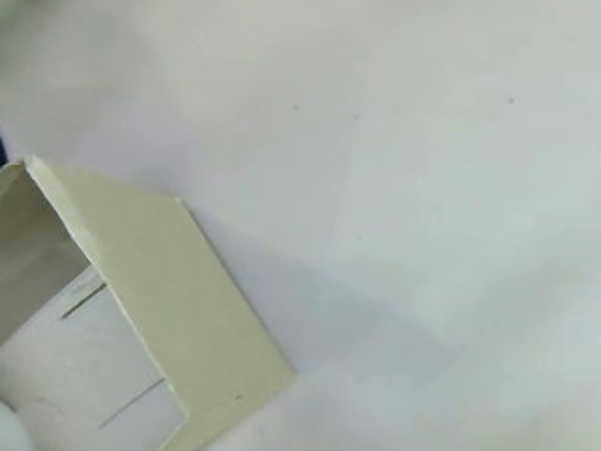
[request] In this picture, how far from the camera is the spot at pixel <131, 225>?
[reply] 20.3 centimetres
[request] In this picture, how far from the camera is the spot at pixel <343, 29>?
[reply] 25.9 centimetres
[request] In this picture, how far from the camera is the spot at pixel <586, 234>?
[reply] 22.2 centimetres
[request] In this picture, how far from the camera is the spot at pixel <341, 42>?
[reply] 25.8 centimetres
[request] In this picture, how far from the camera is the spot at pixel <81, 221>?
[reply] 17.4 centimetres
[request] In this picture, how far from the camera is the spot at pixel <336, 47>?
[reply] 25.8 centimetres
